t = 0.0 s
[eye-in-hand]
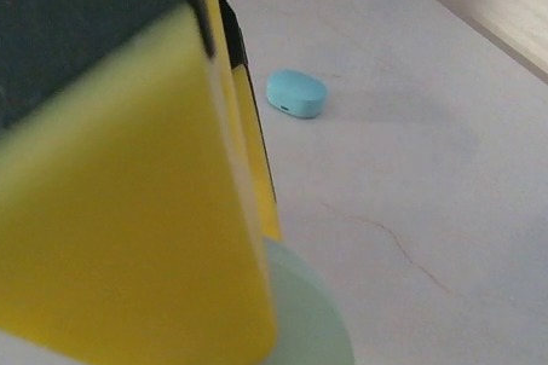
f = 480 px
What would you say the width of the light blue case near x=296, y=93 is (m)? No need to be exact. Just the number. 0.06
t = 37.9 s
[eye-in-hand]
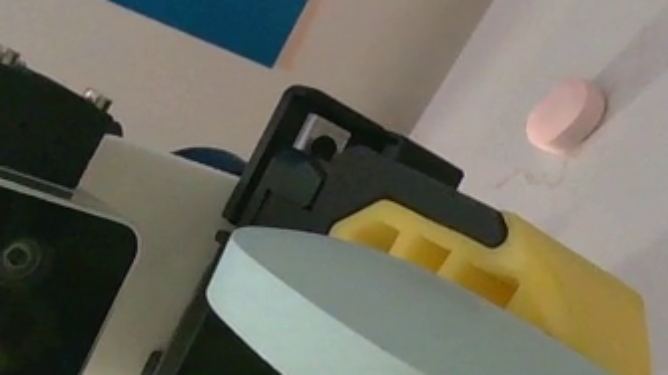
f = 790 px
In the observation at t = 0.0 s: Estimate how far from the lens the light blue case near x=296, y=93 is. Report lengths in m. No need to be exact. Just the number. 0.45
